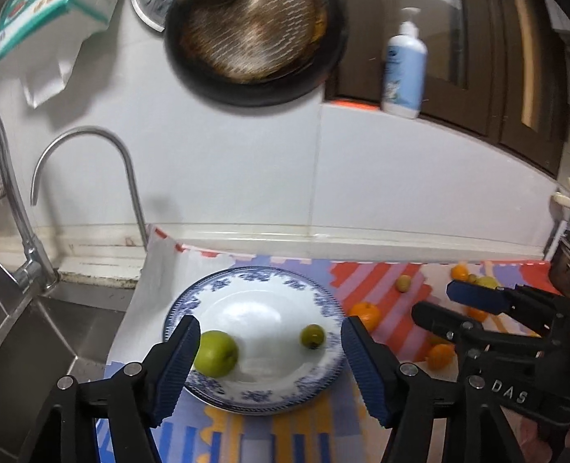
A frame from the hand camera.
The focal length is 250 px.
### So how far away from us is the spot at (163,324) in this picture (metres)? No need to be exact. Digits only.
0.26

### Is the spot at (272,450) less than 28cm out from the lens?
Yes.

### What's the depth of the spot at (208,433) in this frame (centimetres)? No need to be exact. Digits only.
17

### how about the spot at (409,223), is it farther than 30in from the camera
No.

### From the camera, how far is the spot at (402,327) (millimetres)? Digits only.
297

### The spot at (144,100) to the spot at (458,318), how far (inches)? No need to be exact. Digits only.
16

